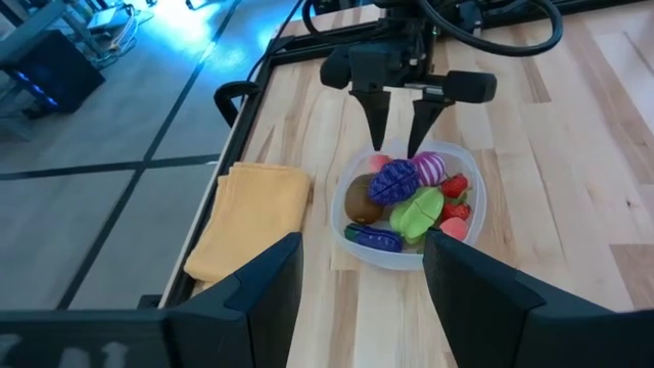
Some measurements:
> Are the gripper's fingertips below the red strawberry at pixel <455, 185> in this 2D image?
Yes.
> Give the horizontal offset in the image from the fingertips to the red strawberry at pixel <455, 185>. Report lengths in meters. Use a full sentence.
The lateral move that lines the hand up with the red strawberry at pixel <455, 185> is 0.138 meters to the right.
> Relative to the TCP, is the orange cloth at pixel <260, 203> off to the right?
No.
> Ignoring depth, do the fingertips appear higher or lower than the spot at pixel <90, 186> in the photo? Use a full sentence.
In the photo, the fingertips appear lower than the spot at pixel <90, 186>.
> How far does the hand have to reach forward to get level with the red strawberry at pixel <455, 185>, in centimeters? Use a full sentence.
The along-axis distance from the fingertips to the red strawberry at pixel <455, 185> works out to 27.6 centimeters.
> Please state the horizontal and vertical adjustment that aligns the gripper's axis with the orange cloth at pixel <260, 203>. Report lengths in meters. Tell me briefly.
It's 0.110 meters to the left and 0.126 meters down.
